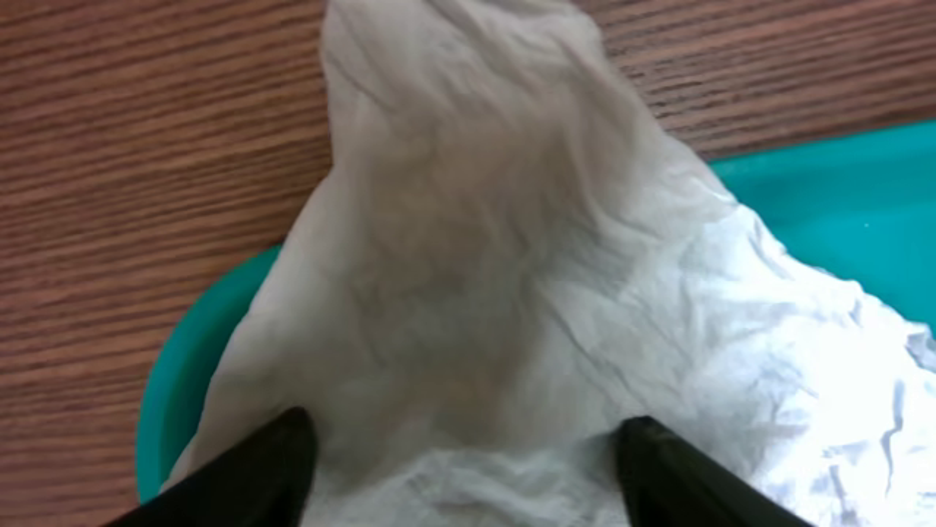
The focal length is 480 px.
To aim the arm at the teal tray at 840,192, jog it 2.7 in right and 1.8 in up.
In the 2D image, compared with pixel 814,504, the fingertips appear higher.
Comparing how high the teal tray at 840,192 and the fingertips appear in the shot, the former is higher.
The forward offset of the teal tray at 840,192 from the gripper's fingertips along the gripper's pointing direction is 0.5 in.
